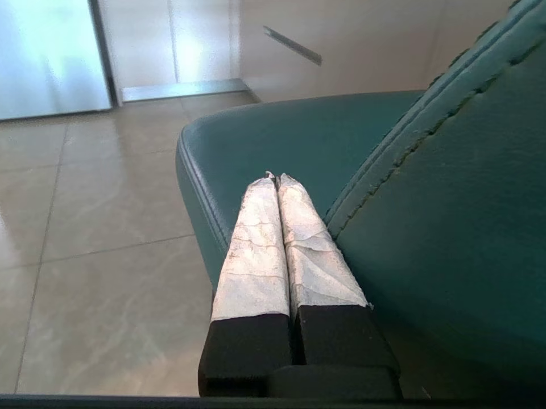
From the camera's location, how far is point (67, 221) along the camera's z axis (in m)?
1.130

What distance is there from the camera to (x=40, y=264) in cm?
98.1

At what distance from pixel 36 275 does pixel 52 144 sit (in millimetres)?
782

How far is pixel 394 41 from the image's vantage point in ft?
2.475

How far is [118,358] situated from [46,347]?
6.70 inches

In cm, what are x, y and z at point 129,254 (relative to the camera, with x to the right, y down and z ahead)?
(-41.8, 14.4, 103.7)

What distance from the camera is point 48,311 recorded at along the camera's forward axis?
2.827 ft

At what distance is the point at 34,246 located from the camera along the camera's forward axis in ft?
3.376

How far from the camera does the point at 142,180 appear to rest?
4.367 ft

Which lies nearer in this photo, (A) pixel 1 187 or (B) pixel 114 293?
(B) pixel 114 293

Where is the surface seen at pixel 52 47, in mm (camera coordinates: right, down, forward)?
(-994, -711, 1580)

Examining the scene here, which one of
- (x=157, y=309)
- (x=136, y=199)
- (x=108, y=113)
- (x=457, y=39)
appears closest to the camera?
(x=457, y=39)

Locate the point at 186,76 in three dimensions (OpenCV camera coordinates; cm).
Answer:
(-46.8, -68.7, 195.0)

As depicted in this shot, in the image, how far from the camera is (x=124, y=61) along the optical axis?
1.765 metres

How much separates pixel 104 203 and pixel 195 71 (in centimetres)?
103.8

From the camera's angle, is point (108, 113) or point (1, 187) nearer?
point (1, 187)

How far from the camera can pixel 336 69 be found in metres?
0.955

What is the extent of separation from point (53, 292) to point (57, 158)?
2.403ft

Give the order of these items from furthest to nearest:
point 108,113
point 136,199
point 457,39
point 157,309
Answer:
point 108,113
point 136,199
point 157,309
point 457,39

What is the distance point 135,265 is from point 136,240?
0.109m

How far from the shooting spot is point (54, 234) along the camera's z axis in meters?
1.079

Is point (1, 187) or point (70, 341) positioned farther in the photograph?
point (1, 187)

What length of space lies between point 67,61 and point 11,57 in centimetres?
22.7
